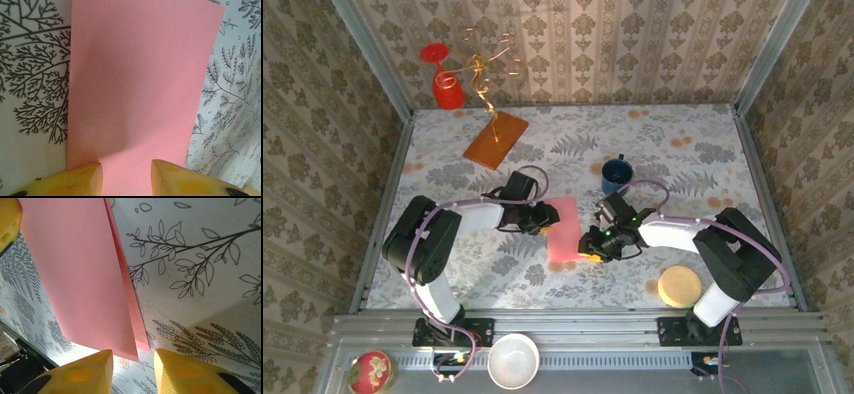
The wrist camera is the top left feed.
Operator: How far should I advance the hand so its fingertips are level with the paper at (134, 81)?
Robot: ~16 mm
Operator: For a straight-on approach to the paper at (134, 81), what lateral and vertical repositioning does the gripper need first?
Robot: right: 4 mm, then up: 41 mm
